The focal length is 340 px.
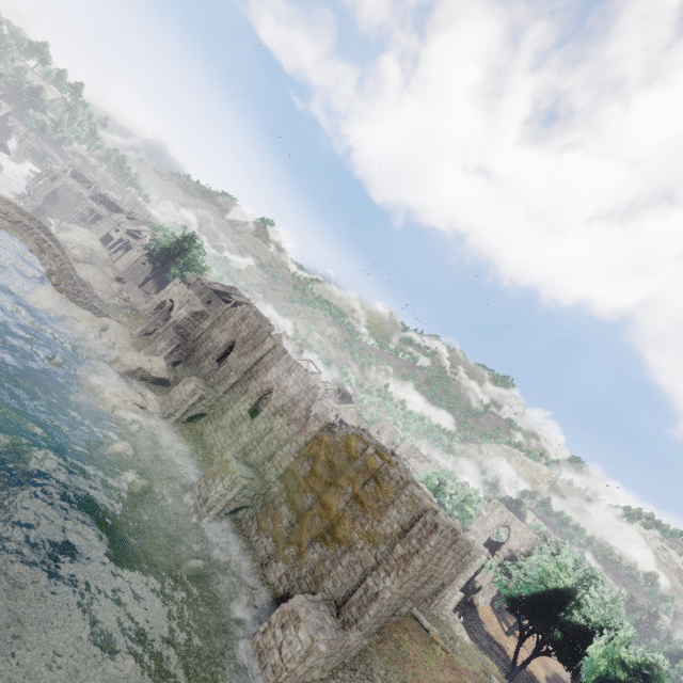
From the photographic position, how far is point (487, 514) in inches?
1673

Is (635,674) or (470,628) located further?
(470,628)

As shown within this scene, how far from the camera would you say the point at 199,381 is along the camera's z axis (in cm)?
2888

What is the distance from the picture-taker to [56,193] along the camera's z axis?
73562 millimetres

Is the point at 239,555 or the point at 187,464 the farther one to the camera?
the point at 187,464

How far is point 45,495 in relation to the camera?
15211mm

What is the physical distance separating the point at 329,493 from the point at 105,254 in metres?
57.3

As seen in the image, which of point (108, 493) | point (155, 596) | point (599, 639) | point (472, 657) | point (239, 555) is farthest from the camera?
point (472, 657)

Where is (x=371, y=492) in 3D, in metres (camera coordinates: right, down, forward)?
(1.76, 8.73, 19.73)

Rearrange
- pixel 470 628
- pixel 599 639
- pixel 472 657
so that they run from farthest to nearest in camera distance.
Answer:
1. pixel 470 628
2. pixel 472 657
3. pixel 599 639

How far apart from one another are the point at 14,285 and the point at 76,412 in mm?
16731

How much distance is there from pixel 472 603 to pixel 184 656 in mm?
36190

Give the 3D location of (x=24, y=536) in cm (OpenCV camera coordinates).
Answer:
(-1222, 749, 1314)

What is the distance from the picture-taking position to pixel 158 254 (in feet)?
178

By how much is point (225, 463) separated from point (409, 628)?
1503cm

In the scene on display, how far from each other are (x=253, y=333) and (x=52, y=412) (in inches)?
634

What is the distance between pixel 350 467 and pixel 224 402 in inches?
540

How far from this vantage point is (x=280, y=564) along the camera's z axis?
19547 mm

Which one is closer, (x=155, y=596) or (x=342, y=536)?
(x=155, y=596)

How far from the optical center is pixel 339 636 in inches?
601

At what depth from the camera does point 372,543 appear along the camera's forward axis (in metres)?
18.2

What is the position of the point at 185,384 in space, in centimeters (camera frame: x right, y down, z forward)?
(-1285, 355, 2808)

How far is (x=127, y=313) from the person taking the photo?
40.0 metres
